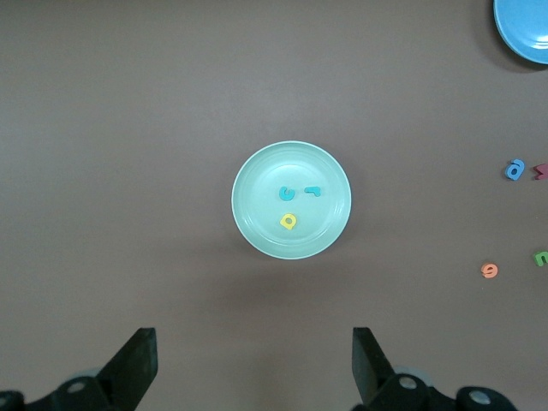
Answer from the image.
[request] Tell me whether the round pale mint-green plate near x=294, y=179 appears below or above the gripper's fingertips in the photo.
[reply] above
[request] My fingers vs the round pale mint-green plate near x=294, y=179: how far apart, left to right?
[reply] right by 39 mm
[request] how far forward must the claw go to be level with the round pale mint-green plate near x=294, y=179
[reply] around 408 mm
